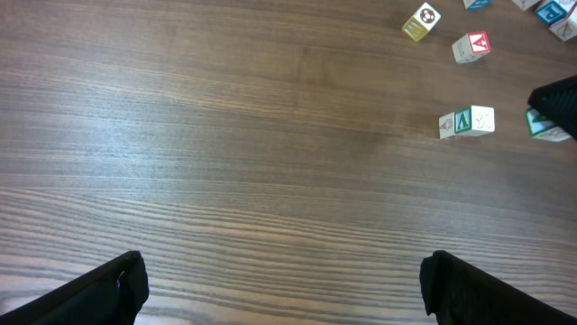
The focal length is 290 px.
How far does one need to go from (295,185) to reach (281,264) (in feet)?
0.31

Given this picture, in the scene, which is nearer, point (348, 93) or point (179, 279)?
point (179, 279)

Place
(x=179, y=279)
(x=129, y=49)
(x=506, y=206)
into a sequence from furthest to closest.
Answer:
(x=506, y=206) > (x=129, y=49) > (x=179, y=279)

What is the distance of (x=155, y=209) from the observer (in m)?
0.34

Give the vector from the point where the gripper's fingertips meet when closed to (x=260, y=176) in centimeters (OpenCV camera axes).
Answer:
(-3.5, -1.8, 26.5)

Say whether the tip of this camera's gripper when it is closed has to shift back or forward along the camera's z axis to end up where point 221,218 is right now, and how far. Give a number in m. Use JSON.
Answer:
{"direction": "forward", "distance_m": 0.252}

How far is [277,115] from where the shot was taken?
0.37m

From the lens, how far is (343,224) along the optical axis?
36.7cm

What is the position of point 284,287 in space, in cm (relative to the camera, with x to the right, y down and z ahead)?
(-0.6, 14.8, 34.7)

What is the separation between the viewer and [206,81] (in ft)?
1.20

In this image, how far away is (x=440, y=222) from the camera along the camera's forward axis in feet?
1.26

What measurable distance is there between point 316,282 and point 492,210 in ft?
0.86

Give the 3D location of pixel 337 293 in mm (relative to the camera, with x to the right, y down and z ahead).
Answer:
(59, 159, 355)

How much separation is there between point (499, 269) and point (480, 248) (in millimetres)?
37

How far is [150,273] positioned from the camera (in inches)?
12.96

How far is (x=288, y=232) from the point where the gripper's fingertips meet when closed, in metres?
0.27

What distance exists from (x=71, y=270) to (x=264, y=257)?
0.697 ft

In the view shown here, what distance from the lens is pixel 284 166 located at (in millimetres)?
366

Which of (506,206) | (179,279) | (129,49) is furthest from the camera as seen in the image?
(506,206)

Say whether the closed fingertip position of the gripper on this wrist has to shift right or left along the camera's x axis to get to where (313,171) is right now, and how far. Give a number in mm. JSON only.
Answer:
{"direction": "right", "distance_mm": 31}

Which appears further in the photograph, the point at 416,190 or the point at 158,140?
the point at 416,190

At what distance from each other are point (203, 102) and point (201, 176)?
0.09 meters

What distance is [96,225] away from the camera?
0.33m

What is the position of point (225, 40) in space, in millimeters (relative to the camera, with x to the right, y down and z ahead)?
(-82, -159, 376)

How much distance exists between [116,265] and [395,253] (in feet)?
1.16

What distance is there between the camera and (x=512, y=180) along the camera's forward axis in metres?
0.41
